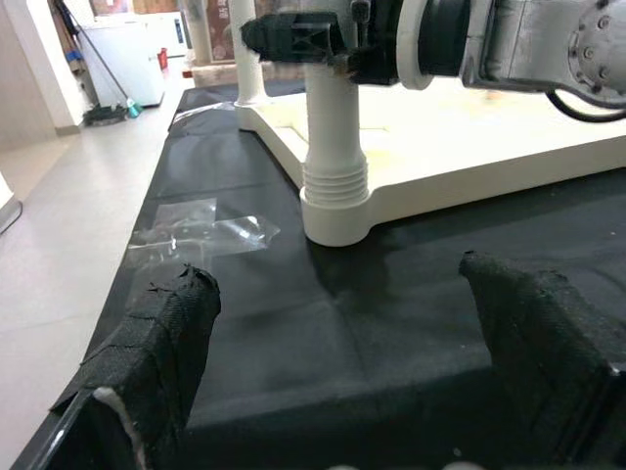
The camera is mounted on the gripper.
Verify: the point at (214, 264) has smaller depth from the camera than the point at (390, 421).
Answer:
No.
From this vantage point, how far off is the point at (351, 59)?
Answer:
About 0.213m.
For this image, determine the depth of the point at (259, 90).
Answer:
About 0.540m.
